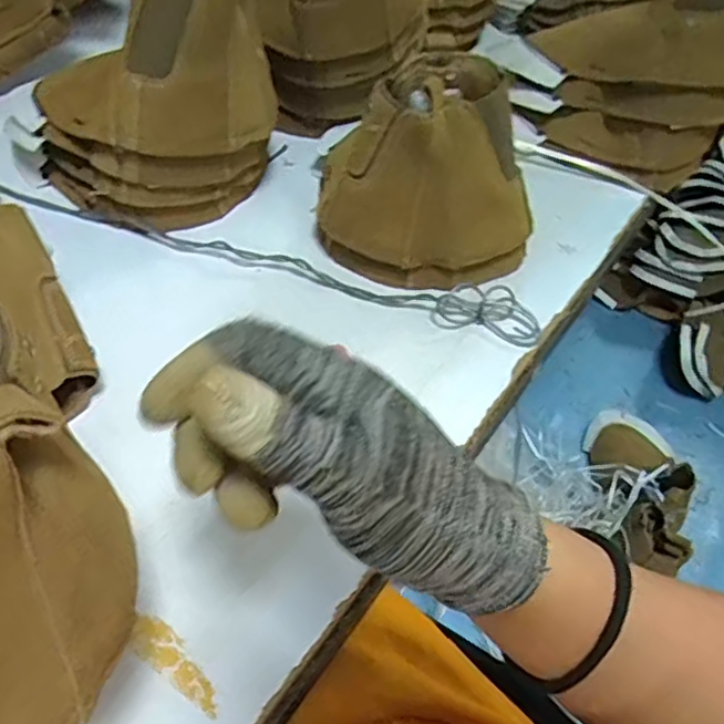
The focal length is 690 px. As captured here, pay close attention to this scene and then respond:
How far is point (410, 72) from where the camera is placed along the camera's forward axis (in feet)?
1.625

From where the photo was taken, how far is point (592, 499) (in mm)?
1259

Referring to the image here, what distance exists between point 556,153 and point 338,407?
1.781 feet

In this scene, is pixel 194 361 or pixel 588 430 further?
pixel 588 430

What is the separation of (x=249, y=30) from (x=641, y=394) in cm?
126.7

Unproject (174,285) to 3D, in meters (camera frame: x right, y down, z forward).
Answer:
(-0.162, -0.067, 0.596)

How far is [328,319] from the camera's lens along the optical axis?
1.832 ft

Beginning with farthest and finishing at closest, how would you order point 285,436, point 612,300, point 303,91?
point 612,300 → point 303,91 → point 285,436

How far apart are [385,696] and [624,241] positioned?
17.81 inches

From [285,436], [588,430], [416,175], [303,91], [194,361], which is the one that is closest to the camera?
[285,436]

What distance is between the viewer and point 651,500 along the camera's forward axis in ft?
3.937

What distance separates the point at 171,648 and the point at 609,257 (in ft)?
1.628

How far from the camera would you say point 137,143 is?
528mm

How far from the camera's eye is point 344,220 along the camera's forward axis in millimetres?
551

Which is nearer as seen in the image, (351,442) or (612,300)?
(351,442)

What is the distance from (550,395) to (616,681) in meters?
1.258

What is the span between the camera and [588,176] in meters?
0.687

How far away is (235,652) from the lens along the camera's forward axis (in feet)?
1.237

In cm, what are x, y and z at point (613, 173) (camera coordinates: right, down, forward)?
(25.0, -18.7, 68.4)

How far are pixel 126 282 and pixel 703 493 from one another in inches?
48.75

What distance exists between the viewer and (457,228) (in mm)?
531

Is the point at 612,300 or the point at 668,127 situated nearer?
the point at 668,127

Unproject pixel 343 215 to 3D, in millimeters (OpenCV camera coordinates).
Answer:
(-15, -117, 548)
